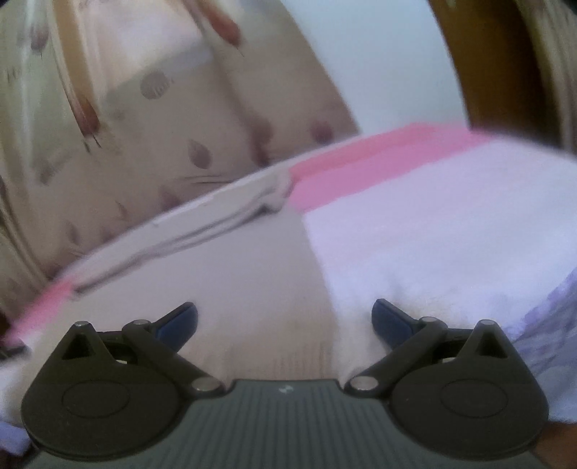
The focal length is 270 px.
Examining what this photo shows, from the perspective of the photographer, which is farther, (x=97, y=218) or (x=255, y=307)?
(x=97, y=218)

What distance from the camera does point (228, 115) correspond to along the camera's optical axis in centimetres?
59.6

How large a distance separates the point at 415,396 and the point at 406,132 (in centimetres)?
59.1

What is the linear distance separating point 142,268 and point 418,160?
40.4 centimetres

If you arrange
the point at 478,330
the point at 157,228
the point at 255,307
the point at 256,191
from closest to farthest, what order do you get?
the point at 478,330 → the point at 255,307 → the point at 256,191 → the point at 157,228

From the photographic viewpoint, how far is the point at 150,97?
54.3 centimetres

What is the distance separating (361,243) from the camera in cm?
20.6

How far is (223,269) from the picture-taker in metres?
0.249

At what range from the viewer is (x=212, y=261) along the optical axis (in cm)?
27.1

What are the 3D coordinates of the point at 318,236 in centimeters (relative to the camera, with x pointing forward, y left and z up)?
(24.1, -2.6, 0.6)

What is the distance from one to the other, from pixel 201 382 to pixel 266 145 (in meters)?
0.618

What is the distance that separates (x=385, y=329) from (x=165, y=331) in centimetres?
9.3

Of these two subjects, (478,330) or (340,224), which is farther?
(340,224)

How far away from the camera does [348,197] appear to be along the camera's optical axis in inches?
11.93

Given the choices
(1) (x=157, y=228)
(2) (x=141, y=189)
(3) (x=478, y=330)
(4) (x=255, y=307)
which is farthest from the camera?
(2) (x=141, y=189)

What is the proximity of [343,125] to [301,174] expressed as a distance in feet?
0.851

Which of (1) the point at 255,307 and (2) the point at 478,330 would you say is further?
(1) the point at 255,307

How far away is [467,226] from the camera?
17.2cm

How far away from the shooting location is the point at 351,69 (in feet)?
1.875

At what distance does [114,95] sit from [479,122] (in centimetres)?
106.9

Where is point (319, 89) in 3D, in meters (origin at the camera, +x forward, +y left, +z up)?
(0.584, -0.073, 0.379)

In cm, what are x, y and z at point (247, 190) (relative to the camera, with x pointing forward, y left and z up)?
(46.8, 7.4, 9.5)

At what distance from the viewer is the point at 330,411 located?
0.158 feet
